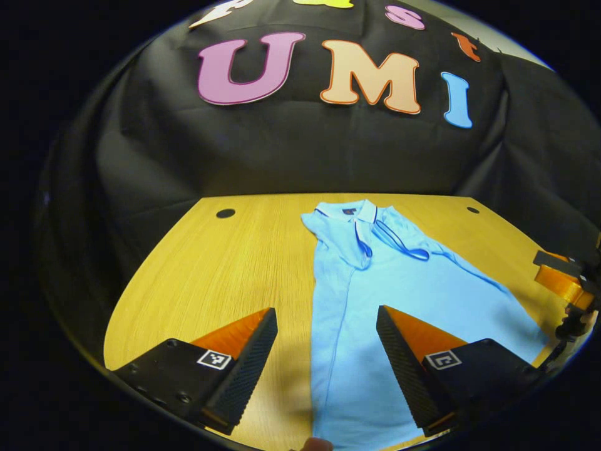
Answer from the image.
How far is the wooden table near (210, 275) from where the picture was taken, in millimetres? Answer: 320 millimetres
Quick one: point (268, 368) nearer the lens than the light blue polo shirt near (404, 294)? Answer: yes
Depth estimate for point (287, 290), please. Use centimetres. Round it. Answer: 29 centimetres
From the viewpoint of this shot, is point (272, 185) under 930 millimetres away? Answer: yes
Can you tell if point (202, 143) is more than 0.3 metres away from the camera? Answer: yes
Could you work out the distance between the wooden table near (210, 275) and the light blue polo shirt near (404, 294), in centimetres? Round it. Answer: 32 centimetres
